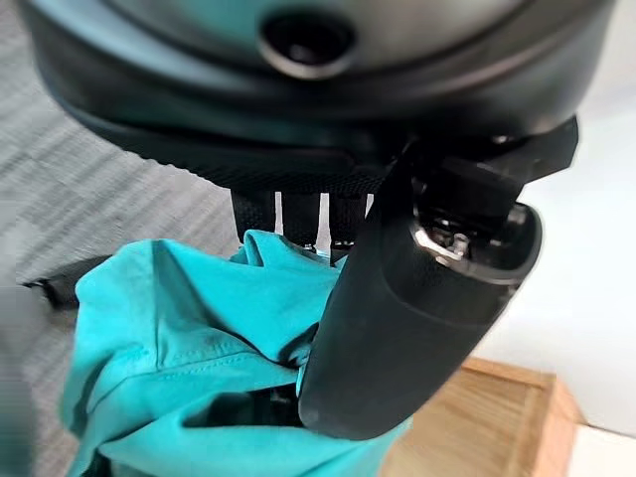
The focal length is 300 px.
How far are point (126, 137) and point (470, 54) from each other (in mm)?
67

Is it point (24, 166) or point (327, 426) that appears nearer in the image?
point (327, 426)

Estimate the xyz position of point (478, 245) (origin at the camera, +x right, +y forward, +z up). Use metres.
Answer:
(0.032, 0.067, 0.001)

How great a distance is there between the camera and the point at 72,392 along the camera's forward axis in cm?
11.6

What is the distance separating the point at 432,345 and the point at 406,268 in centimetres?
2.3

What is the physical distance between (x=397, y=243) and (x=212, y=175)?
6.0 centimetres

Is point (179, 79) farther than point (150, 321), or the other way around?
point (150, 321)

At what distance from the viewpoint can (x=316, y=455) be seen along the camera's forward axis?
10.9 cm

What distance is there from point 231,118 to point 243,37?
0.015 m

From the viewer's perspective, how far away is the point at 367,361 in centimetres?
8.5

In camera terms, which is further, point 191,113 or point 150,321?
point 150,321

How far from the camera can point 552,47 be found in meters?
0.047

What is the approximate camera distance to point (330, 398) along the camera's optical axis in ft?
0.325

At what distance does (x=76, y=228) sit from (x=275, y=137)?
717 millimetres

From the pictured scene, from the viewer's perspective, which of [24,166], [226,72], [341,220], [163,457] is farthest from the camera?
[24,166]

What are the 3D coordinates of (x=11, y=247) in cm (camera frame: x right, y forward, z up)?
(-58.0, 53.6, 0.3)

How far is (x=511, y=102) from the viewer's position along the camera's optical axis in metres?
0.053

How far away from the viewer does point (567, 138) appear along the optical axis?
0.230ft

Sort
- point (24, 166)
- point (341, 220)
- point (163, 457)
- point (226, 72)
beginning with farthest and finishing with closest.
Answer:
1. point (24, 166)
2. point (341, 220)
3. point (163, 457)
4. point (226, 72)

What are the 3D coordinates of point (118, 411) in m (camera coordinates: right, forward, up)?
(-0.075, 0.105, -0.057)

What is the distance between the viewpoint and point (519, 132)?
0.198 feet

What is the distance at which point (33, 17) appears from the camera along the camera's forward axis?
0.050 m

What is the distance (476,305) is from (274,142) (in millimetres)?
57
